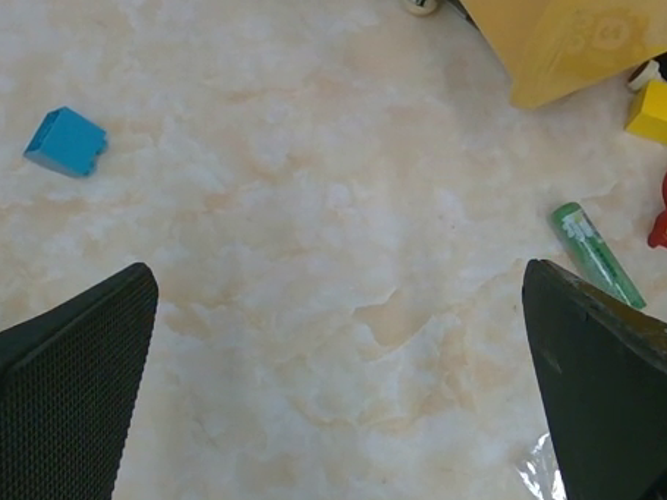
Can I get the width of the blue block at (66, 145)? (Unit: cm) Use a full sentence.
Edge to edge, the blue block at (66, 145) spans 3.6 centimetres.
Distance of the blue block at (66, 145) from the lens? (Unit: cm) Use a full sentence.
The camera is separated from the blue block at (66, 145) by 36.9 centimetres.
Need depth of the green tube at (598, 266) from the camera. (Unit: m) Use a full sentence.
The distance between the lens and the green tube at (598, 266) is 0.343 metres.
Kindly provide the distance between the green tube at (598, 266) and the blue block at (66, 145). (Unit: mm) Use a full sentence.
The distance separating the green tube at (598, 266) and the blue block at (66, 145) is roughly 309 millimetres.
